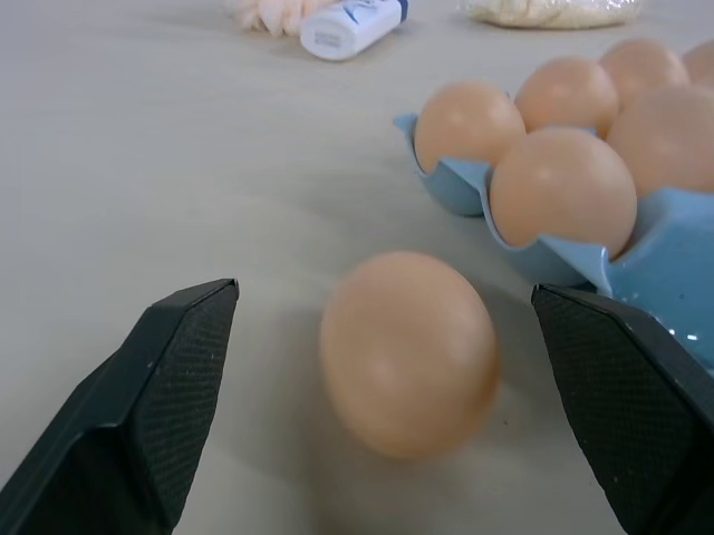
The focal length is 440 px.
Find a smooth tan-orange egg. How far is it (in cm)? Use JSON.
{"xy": [409, 351], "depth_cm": 8.9}
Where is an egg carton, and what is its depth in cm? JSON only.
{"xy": [663, 275], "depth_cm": 11.9}
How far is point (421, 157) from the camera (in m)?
0.17
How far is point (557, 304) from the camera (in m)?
0.09
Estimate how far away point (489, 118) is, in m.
0.15
